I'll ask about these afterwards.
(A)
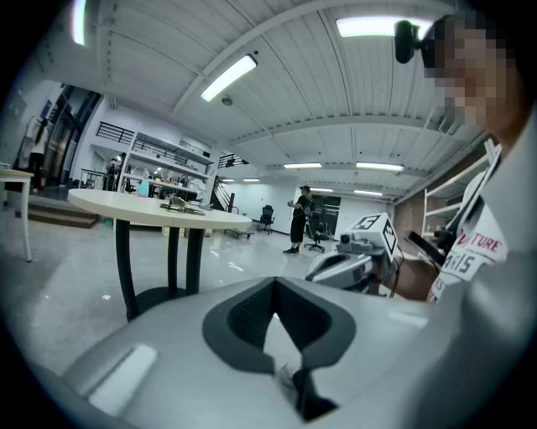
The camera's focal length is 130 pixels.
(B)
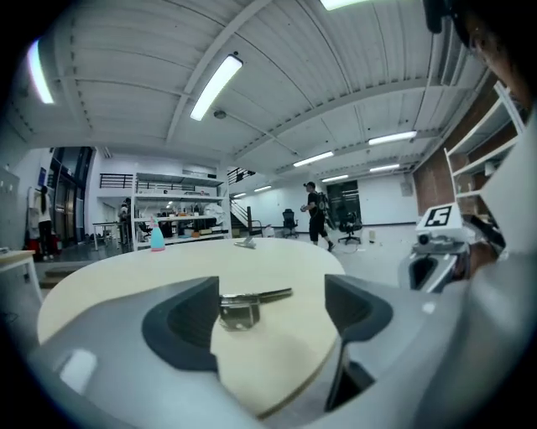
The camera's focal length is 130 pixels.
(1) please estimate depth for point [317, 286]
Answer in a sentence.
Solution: From where the picture was taken, point [317, 286] is about 0.20 m away.
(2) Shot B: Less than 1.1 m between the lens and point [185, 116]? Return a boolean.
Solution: false
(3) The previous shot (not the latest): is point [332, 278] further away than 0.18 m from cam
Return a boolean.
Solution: false
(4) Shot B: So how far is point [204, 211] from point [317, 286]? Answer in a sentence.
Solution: The distance separating point [204, 211] and point [317, 286] is roughly 2.79 m.
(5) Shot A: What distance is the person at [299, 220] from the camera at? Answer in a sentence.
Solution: In camera coordinates, the person at [299, 220] has a depth of 2.67 m.
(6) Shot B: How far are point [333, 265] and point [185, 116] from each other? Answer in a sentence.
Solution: Measured point to point, point [333, 265] and point [185, 116] are 2.78 m apart.
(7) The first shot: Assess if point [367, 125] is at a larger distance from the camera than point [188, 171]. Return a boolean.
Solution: false
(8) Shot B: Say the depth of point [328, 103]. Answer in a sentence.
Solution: By my estimate, point [328, 103] is 1.60 m from the camera.
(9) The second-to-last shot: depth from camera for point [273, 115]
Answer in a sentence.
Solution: The depth of point [273, 115] is 2.15 m.
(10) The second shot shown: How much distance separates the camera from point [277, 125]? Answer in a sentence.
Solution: The range from the camera to point [277, 125] is 2.28 m.
